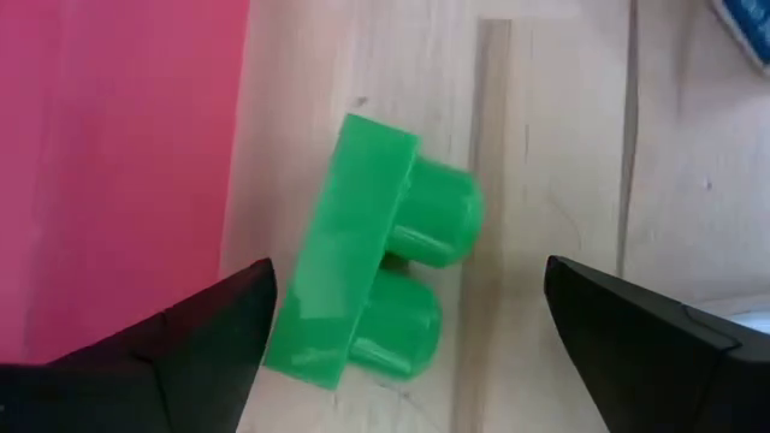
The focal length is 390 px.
sideways and vertical correction to aim the gripper at the green block seen at (349,277)?
=> Left 1.8 centimetres / up 1.1 centimetres.
